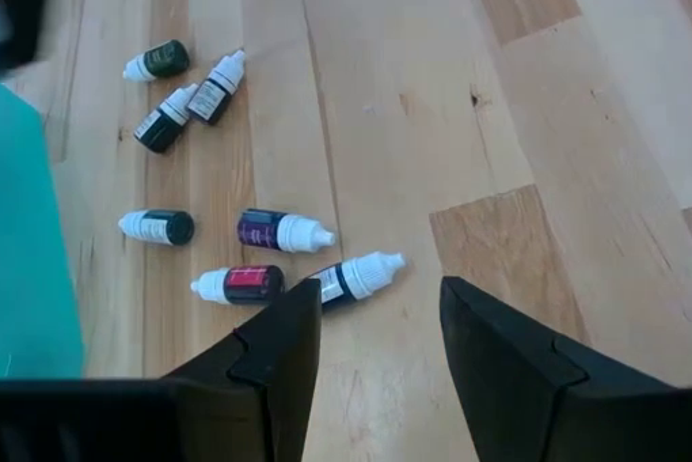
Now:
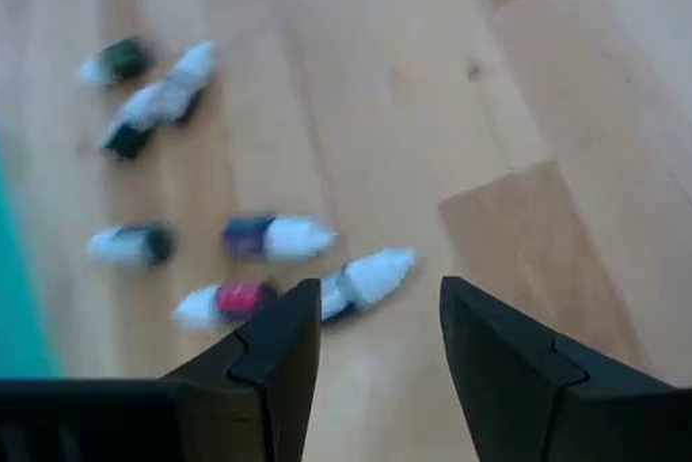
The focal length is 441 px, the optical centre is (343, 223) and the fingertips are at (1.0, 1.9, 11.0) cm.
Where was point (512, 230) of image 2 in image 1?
[492, 243]
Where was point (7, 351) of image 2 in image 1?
[41, 315]
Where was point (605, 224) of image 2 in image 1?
[574, 245]
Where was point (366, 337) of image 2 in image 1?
[357, 327]
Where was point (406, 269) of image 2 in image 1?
[395, 270]
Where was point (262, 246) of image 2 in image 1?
[272, 236]
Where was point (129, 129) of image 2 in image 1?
[164, 124]
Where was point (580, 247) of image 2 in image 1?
[550, 263]
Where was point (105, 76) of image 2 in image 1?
[146, 74]
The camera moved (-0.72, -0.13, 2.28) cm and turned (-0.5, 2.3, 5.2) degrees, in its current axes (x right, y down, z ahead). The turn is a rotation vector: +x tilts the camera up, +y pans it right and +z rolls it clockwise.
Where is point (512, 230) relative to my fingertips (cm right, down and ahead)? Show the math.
Same point in image 1: (492, 243)
Lens distortion: small
Corrected for the turn = (492, 243) rotated by (0.5, -2.3, -5.2) degrees = (474, 226)
Parallax in x = 474 - 512 = -38 px
Pixels from centre = 474 - 343 = 131 px
Depth = (focal length × move right - pixels from centre × move ahead) / parallax = (441 × (-0.72) - 131 × 2.28) / (-38) = (-317.52 - 298.68) / (-38) = -616.2 / (-38) = 16.2 cm
Right of the camera = (x - centre x) × depth / focal length = (512 - 343) × 16.2 / 441 = 6.2 cm
Down from the camera = (y - centre y) × depth / focal length = (230 - 223) × 16.2 / 441 = 0.3 cm
Offset = (right, down, depth) - fingertips = (6.2, 0.3, 16.2) - (1.0, 1.9, 11.0) = (5.2, -1.6, 5.2) cm
Between the fingers? no
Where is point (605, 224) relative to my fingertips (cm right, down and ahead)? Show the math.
Same point in image 1: (574, 245)
Lens distortion: small
Corrected for the turn = (574, 245) rotated by (0.5, -2.3, -5.2) degrees = (553, 221)
Parallax in x = 553 - 605 = -52 px
Pixels from centre = 553 - 343 = 210 px
Depth = (focal length × move right - pixels from centre × move ahead) / parallax = (441 × (-0.72) - 210 × 2.28) / (-52) = (-317.52 - 478.8) / (-52) = -796.32 / (-52) = 15.3 cm
Right of the camera = (x - centre x) × depth / focal length = (605 - 343) × 15.3 / 441 = 9.1 cm
Down from the camera = (y - centre y) × depth / focal length = (224 - 223) × 15.3 / 441 = 0.0 cm
Offset = (right, down, depth) - fingertips = (9.1, 0.0, 15.3) - (1.0, 1.9, 11.0) = (8.1, -1.9, 4.3) cm
Between the fingers? no
